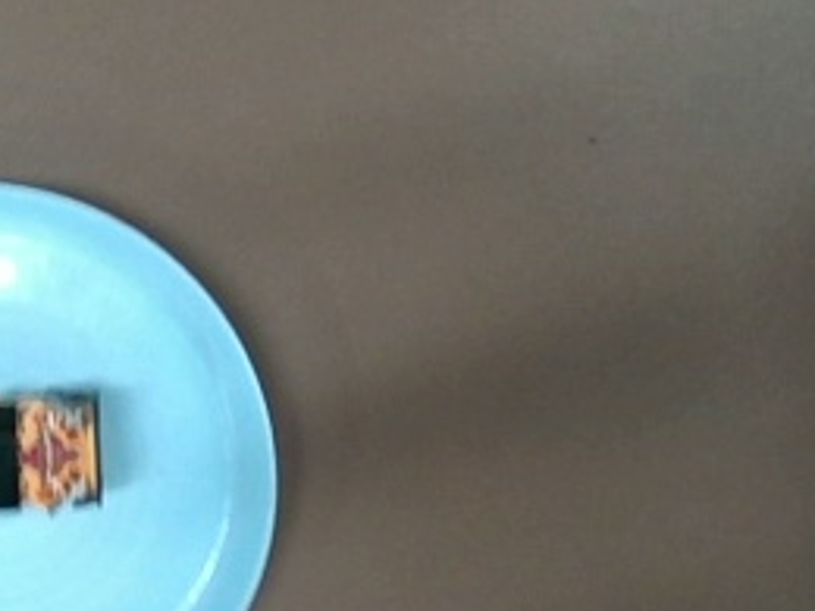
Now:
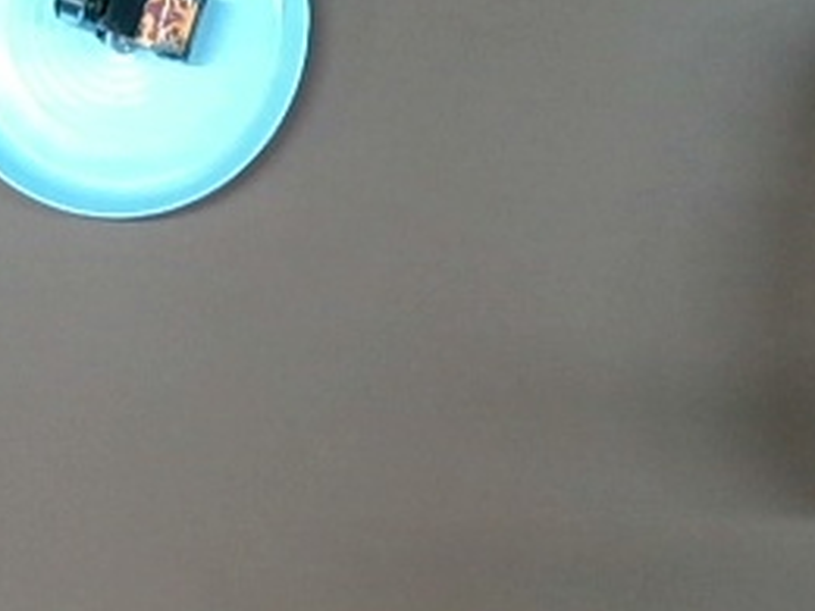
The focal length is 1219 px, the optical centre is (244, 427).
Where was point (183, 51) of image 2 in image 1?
[94, 491]
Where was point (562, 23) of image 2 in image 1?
[605, 238]
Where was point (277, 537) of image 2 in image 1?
out of view
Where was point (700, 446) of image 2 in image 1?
out of view
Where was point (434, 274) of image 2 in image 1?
out of view
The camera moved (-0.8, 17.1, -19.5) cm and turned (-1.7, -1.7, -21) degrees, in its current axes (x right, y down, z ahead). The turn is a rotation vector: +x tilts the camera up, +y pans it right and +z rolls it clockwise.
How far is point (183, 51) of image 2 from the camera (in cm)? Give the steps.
In image 1: (94, 491)
Lens distortion: small
Without the rotation = (94, 491) rotated by (1.7, 1.7, 21) degrees = (123, 404)
Disparity in y = 404 − 51 = 353 px
Pixels from centre = 404 − 427 = -23 px
Depth = (focal length × move down − pixels from centre × move ahead) / disparity = (1219 × 17.1 − (-23) × (-19.5)) / 353 = (20844.9 − 448.5) / 353 = 20396.4 / 353 = 57.8 cm
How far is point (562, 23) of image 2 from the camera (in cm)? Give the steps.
In image 1: (605, 238)
Lens distortion: small
Without the rotation = (605, 238) rotated by (1.7, 1.7, 21) degrees = (696, 350)
Disparity in y = 350 − 23 = 327 px
Pixels from centre = 350 − 427 = -77 px
Depth = (focal length × move down − pixels from centre × move ahead) / disparity = (1219 × 17.1 − (-77) × (-19.5)) / 327 = (20844.9 − 1501.5) / 327 = 19343.4 / 327 = 59.2 cm
